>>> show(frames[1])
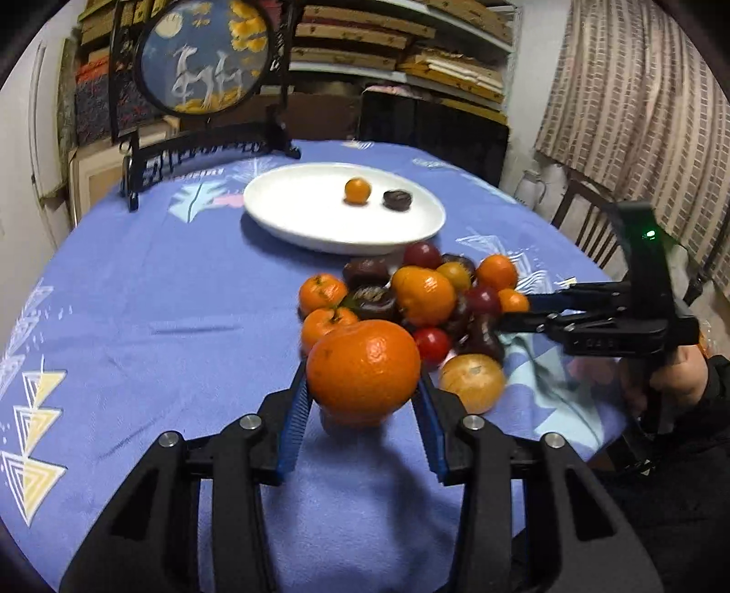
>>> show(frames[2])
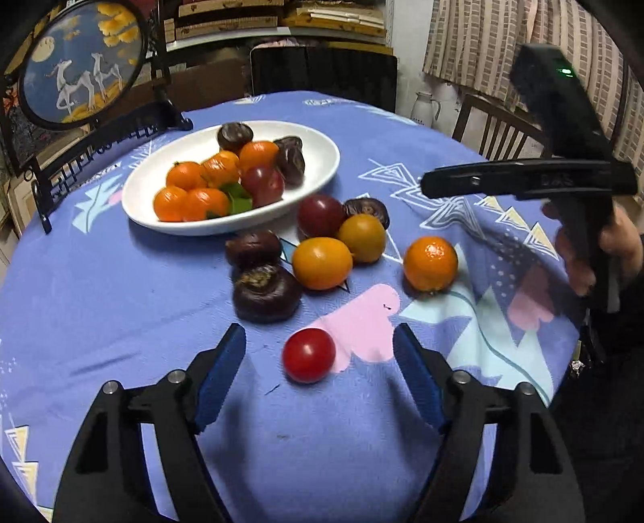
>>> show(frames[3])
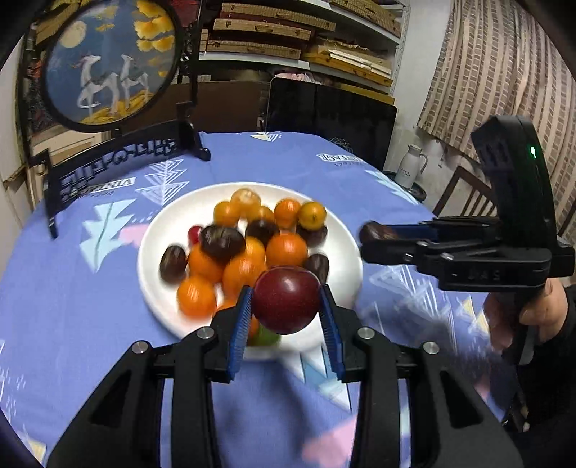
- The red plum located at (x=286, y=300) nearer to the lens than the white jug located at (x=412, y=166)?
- yep
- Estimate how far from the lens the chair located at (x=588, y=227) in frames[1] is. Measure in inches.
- roughly 26.3 inches
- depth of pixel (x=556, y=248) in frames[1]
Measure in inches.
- roughly 15.5 inches
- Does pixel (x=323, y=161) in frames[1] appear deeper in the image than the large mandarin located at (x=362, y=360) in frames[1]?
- yep
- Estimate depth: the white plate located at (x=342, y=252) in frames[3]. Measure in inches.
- roughly 10.9 inches
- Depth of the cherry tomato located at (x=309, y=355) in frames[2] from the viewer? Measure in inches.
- roughly 4.8 inches
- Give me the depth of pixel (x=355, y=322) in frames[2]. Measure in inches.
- roughly 6.2 inches
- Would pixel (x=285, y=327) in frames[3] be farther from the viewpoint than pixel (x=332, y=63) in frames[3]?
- nope
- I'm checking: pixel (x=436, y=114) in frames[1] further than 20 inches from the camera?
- yep
